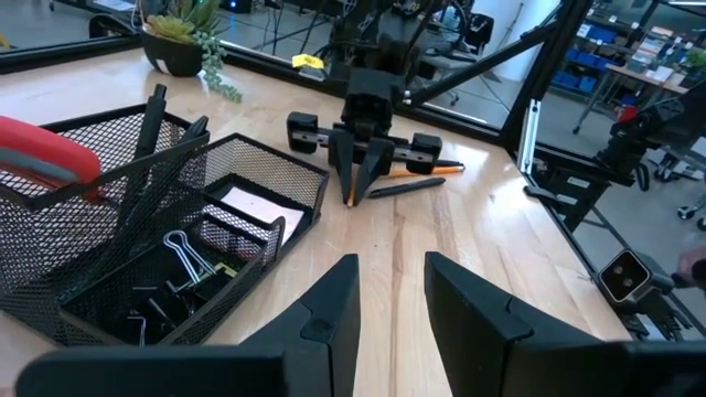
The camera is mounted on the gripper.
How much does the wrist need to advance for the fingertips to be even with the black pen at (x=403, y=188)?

0.315 metres from the fingertips.

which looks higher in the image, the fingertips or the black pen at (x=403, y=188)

The black pen at (x=403, y=188) is higher in the image.

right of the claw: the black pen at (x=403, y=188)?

Yes

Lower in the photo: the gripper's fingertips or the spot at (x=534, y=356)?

In the photo, the spot at (x=534, y=356) appears lower than the gripper's fingertips.

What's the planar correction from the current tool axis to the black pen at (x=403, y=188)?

Go 0.046 metres right and 0.075 metres down.

